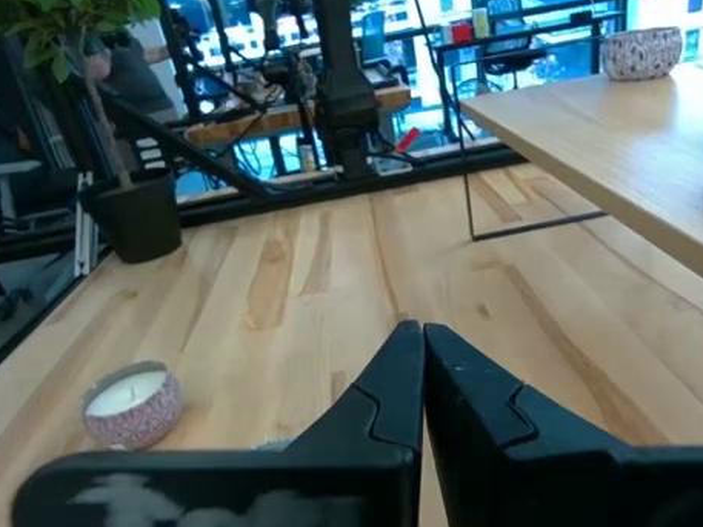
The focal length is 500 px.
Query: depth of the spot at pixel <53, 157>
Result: 2631 mm
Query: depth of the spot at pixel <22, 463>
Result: 357 mm
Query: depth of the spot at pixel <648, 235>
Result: 187 mm
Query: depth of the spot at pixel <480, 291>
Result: 437 mm
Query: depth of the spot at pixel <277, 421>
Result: 343 mm
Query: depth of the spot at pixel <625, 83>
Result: 404 mm
